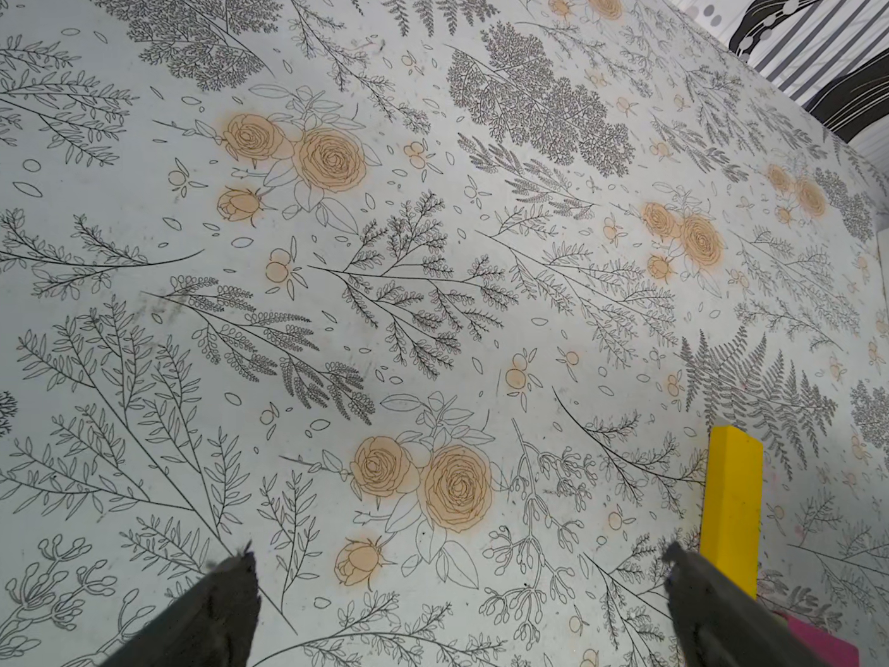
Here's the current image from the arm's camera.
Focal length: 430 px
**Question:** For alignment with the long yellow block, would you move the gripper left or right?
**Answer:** right

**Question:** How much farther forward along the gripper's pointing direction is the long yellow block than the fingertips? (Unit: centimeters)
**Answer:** 11.0 cm

